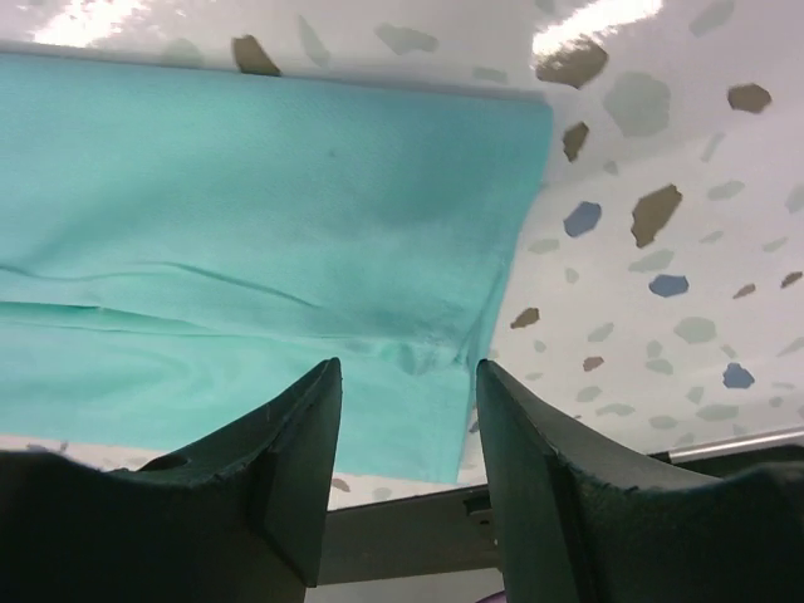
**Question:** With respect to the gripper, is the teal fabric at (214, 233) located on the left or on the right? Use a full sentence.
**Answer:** Aligning the TCP with the teal fabric at (214, 233) requires a shift to the left.

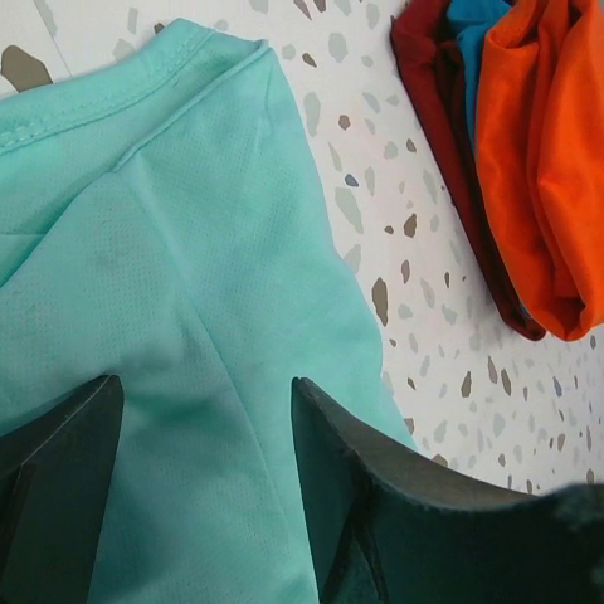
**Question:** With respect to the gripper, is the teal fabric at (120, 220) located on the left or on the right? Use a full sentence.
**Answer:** Aligning the TCP with the teal fabric at (120, 220) requires a shift to the left.

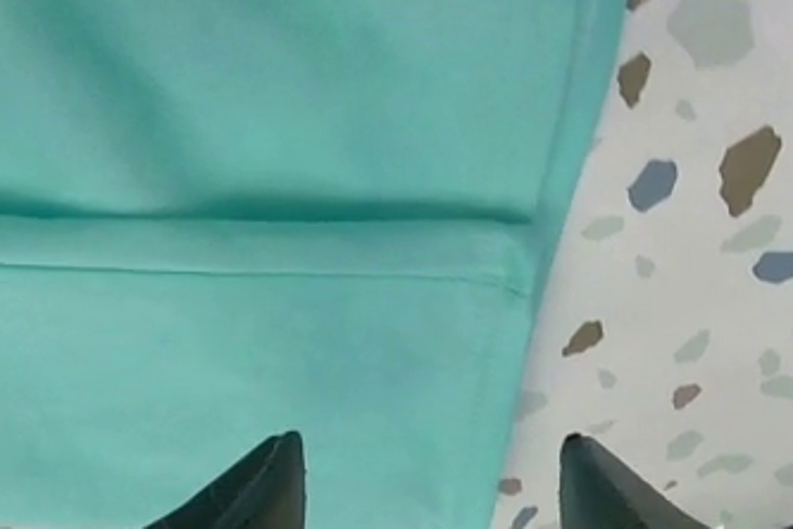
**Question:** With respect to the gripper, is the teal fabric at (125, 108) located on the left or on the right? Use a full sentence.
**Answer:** Aligning the TCP with the teal fabric at (125, 108) requires a shift to the left.

